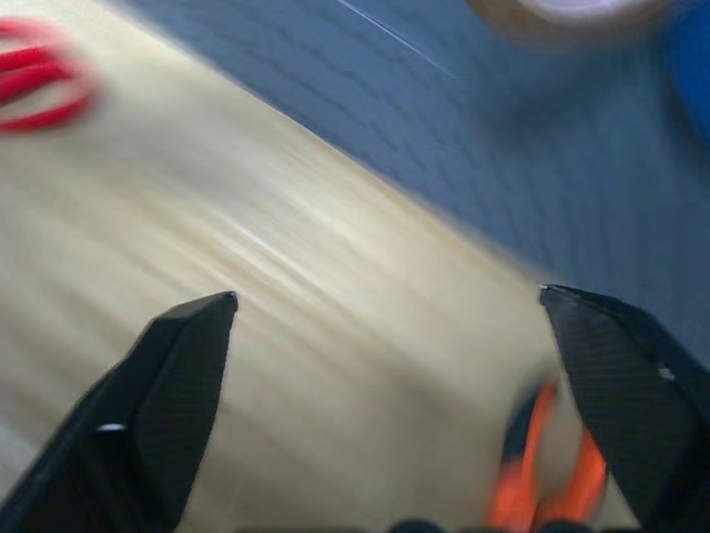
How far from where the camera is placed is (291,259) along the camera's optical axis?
246 millimetres

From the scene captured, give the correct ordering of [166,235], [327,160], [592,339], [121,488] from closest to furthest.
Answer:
[121,488]
[592,339]
[166,235]
[327,160]

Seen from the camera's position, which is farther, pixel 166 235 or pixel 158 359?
pixel 166 235

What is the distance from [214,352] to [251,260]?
15.2 cm

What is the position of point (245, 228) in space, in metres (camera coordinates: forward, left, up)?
(0.246, 0.058, 0.022)

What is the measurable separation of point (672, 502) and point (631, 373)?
19 millimetres

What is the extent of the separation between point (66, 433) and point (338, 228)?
0.216 m

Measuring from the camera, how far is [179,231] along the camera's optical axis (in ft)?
0.759

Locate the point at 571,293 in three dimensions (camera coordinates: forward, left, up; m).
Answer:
(0.092, -0.047, -0.006)

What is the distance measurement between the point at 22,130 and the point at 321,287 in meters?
0.182

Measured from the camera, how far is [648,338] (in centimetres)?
7.2

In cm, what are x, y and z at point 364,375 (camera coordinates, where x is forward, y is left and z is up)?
(22.4, -0.7, -5.5)

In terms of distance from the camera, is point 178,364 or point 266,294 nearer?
point 178,364

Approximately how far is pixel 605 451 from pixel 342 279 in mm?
180

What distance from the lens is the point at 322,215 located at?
0.270 m

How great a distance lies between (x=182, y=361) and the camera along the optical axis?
73 mm

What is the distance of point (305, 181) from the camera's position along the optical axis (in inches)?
11.03

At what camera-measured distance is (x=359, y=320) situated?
240 mm

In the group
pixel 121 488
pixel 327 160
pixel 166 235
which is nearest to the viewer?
pixel 121 488

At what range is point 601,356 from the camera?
81 millimetres

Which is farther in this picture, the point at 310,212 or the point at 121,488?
the point at 310,212

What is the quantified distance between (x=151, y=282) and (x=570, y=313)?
0.616 feet

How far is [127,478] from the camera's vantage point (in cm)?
6.3
